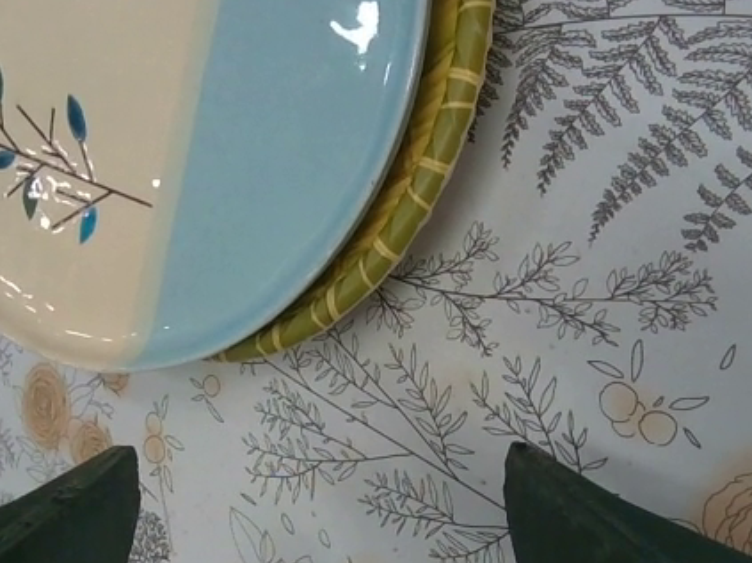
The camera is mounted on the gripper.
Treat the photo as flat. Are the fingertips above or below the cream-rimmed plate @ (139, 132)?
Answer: Below.
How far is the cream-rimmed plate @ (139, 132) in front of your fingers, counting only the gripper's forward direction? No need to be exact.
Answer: About 10 centimetres.
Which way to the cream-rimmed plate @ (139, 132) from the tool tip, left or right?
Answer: Left.
